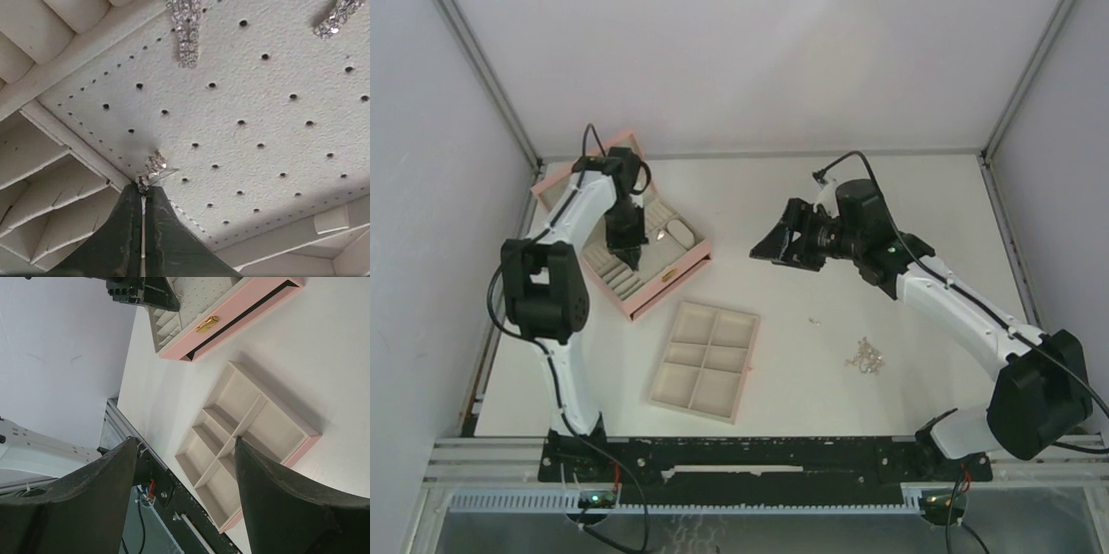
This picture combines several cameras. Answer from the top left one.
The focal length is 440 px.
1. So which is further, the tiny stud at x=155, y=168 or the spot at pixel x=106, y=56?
The tiny stud at x=155, y=168, I'd say.
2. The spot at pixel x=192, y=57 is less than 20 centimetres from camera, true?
yes
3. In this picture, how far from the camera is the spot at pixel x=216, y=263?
The depth is 8.2 centimetres.
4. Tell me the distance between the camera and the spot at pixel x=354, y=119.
Maybe 13.4 centimetres.
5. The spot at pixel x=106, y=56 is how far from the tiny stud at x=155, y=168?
Around 4.4 centimetres, point to point.
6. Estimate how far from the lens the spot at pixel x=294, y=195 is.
Roughly 15.7 centimetres.
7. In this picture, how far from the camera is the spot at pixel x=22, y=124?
Depth: 16.5 centimetres.
